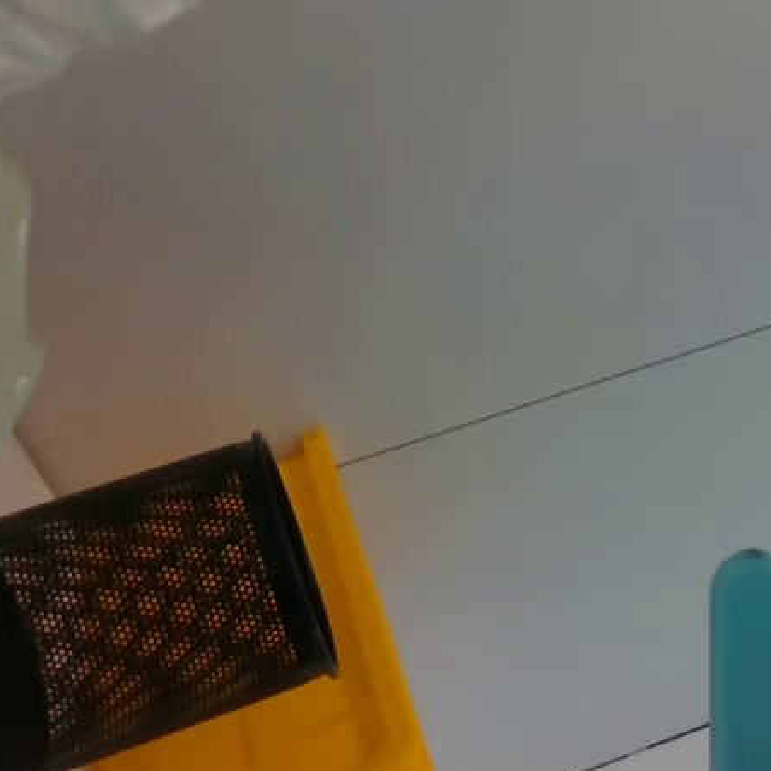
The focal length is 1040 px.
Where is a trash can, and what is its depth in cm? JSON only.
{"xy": [149, 602], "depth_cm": 29.6}
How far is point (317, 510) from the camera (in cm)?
47.4
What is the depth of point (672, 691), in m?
0.790
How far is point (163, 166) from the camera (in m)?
0.394
